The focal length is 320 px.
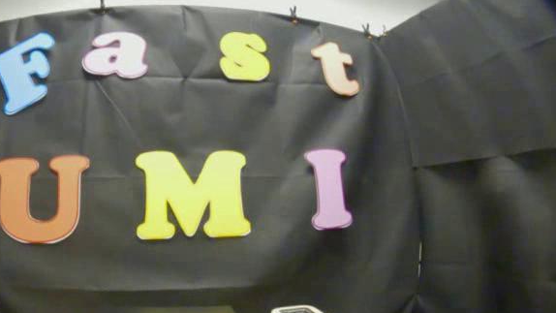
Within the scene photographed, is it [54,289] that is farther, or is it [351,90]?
[351,90]

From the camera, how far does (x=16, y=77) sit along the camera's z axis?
83.5 centimetres

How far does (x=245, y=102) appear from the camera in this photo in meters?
1.121

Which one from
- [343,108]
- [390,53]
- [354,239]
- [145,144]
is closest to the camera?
[145,144]

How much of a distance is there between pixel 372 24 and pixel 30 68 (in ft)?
5.596

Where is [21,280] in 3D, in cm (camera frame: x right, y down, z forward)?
(-71.2, 38.9, 61.3)

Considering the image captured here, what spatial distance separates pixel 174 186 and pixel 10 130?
609mm

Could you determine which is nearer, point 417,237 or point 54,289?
point 54,289

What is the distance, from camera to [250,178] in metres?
1.021

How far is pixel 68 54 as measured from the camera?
3.098 feet

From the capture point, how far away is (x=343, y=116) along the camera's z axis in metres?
1.247

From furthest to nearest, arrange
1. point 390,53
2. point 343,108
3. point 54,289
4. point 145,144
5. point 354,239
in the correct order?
point 390,53 → point 343,108 → point 354,239 → point 145,144 → point 54,289

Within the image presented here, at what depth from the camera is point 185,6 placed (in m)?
1.208

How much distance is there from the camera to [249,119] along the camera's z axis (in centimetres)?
110.5

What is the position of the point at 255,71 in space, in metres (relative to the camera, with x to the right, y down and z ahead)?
(-0.065, -0.376, 1.192)

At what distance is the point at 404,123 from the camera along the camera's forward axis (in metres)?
1.357

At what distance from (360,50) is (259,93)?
67.6 centimetres

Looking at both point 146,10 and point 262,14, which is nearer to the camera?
point 146,10

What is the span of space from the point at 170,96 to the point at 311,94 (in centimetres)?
53.0

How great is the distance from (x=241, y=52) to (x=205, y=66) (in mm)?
176

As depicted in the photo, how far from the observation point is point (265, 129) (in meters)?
1.114

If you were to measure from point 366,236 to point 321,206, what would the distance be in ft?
0.788

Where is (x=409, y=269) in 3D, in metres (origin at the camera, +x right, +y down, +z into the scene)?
(0.565, 0.459, 1.131)
